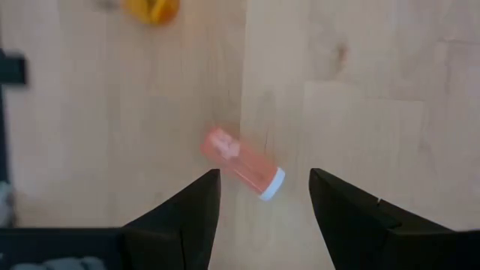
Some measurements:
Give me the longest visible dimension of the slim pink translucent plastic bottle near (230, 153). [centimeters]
About 6.6 cm
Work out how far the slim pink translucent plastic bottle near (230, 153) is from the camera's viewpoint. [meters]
About 0.185 m
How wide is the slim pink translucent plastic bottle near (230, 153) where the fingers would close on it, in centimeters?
About 2.2 cm
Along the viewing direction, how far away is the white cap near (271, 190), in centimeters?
About 17.4 cm
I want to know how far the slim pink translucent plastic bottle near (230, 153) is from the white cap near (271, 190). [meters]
About 0.041 m
